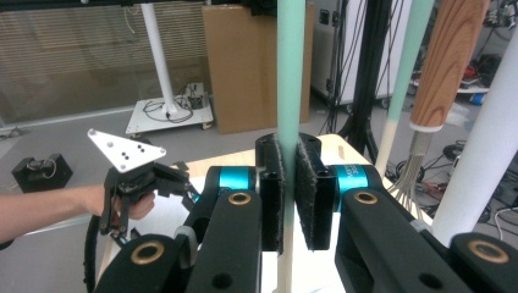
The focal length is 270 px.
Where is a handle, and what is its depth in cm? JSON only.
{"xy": [457, 27], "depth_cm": 13.4}
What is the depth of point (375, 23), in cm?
116.5
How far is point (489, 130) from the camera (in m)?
0.123
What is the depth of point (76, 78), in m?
2.320
